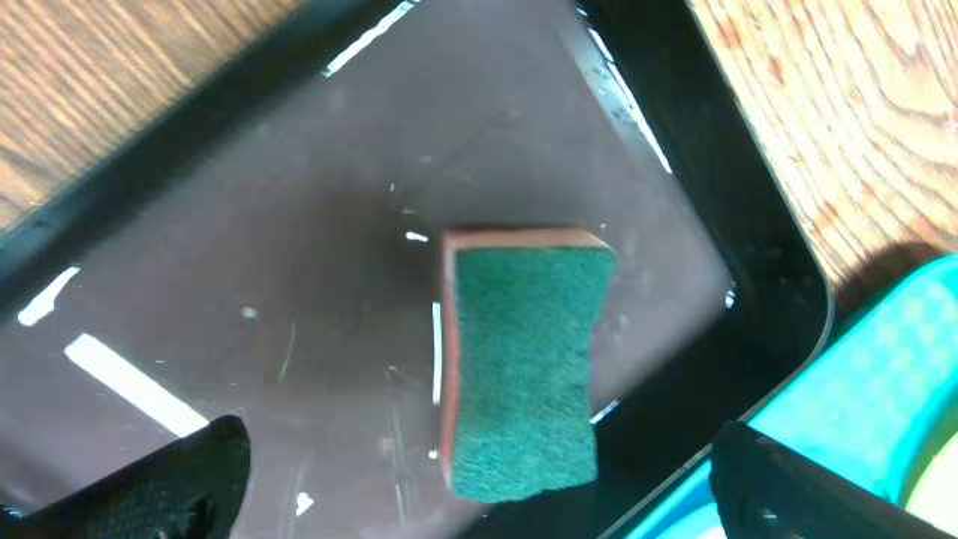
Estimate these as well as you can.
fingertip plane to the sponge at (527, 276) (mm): 68
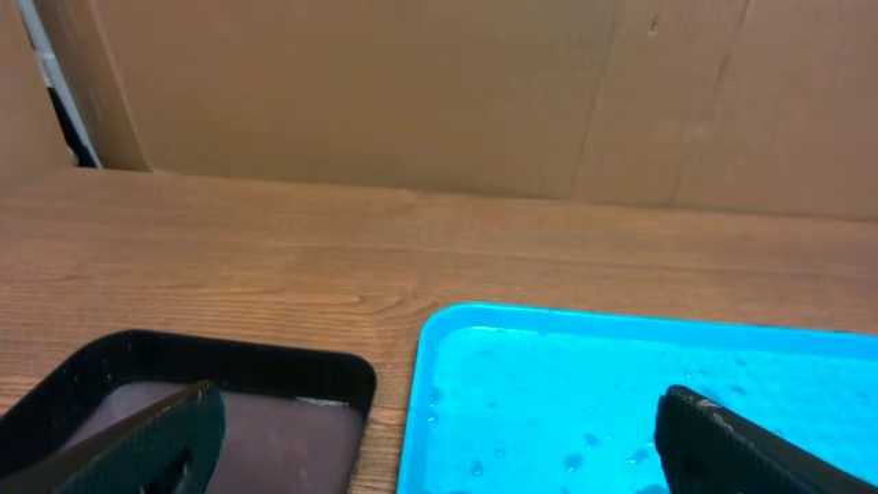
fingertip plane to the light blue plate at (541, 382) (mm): 177
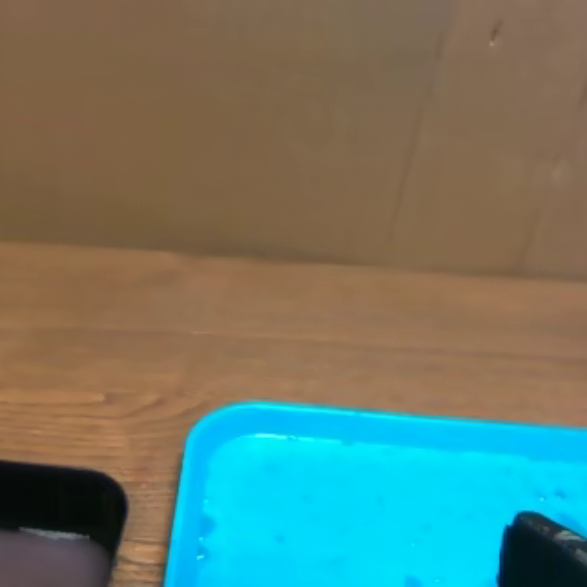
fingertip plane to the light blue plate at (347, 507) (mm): 177
